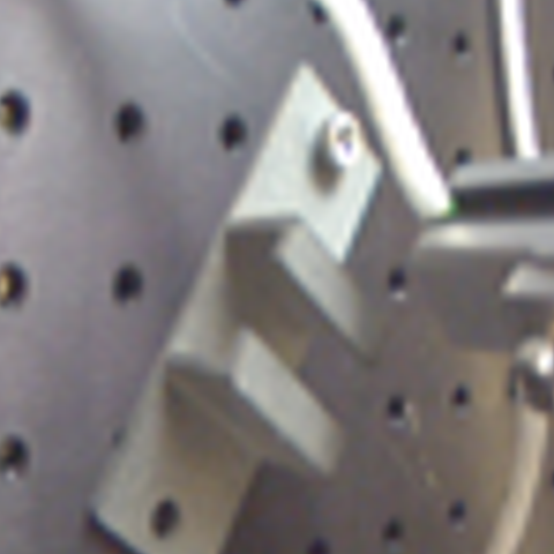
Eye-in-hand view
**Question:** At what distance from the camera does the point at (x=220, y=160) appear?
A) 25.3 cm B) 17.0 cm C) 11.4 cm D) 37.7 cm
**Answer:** B

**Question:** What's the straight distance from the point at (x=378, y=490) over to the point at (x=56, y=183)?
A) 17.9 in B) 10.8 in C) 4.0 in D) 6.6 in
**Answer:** C

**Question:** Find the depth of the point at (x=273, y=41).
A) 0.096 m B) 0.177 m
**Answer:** B

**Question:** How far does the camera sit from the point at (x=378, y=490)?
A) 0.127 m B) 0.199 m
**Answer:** B

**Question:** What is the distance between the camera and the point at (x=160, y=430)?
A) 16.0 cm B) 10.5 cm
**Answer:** A

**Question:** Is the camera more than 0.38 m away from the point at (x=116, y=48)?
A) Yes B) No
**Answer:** B

